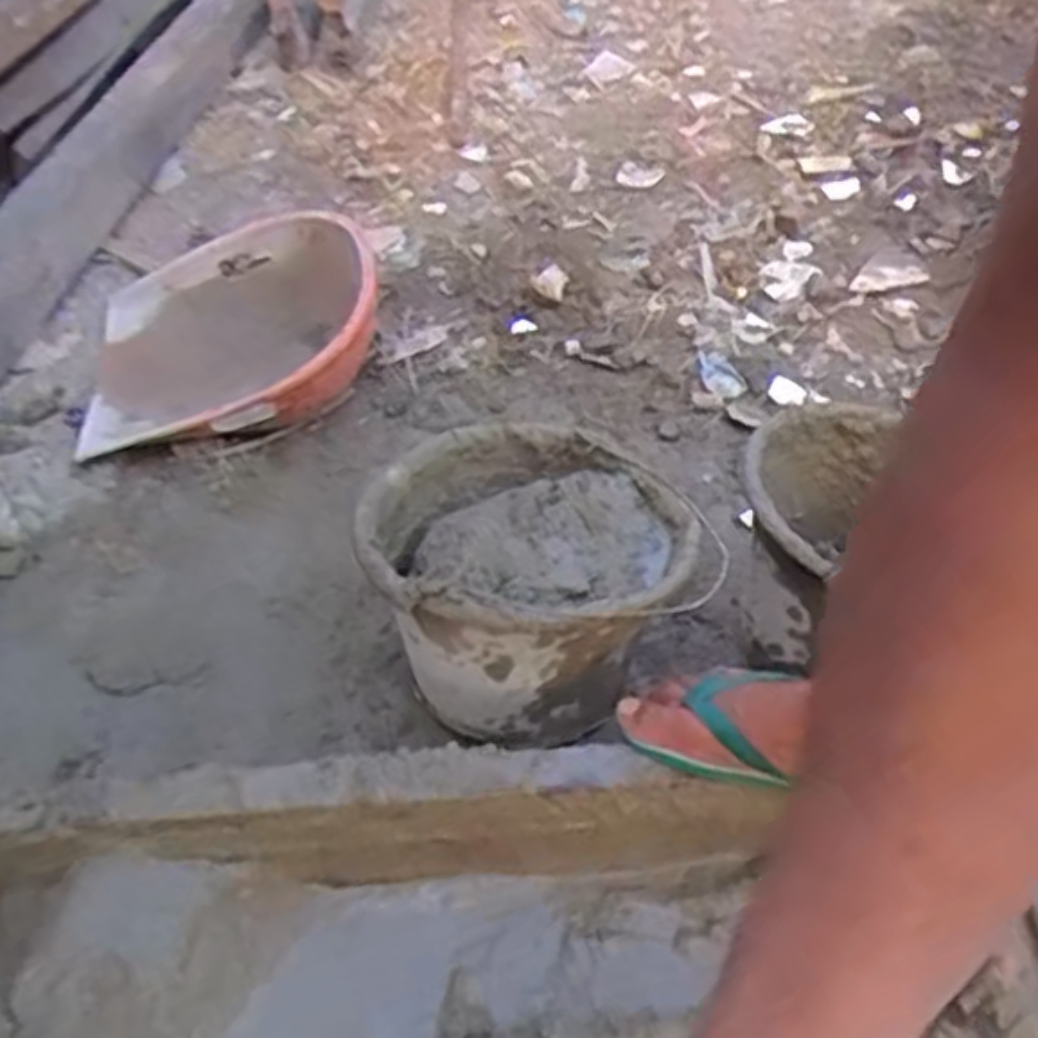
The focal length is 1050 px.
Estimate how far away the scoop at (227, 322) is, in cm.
142.1
